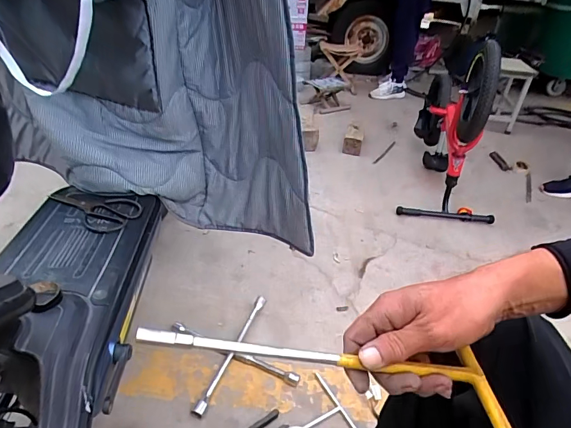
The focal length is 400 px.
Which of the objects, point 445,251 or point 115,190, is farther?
point 445,251

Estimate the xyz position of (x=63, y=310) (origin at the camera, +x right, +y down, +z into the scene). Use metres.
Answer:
(-0.331, 0.144, 0.591)

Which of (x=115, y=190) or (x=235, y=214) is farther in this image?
(x=235, y=214)

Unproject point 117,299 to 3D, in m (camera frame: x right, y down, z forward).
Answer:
(-0.276, 0.140, 0.653)

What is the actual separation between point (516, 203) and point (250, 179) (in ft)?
4.239

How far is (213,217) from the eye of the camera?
101.1 cm

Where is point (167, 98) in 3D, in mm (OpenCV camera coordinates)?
(-234, -228, 784)

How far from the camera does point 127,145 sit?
2.785 ft

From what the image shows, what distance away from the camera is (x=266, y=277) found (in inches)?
47.31

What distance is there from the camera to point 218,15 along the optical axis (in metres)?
0.744

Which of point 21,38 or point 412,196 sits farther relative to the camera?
point 412,196

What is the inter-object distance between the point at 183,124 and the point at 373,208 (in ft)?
3.011

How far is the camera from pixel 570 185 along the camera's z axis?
1.716 m

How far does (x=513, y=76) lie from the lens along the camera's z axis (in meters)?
2.317

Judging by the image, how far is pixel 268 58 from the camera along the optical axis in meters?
0.721

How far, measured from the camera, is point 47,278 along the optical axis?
2.190 feet

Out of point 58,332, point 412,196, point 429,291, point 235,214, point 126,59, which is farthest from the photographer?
point 412,196

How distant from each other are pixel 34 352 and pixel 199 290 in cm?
60.7

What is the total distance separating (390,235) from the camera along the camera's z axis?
1.458 meters

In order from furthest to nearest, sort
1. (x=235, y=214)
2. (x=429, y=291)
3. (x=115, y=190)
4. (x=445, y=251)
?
(x=445, y=251) > (x=235, y=214) > (x=115, y=190) > (x=429, y=291)

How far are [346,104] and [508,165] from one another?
3.223 feet

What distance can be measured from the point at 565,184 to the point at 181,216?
65.22 inches

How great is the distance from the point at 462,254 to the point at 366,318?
1.214 meters
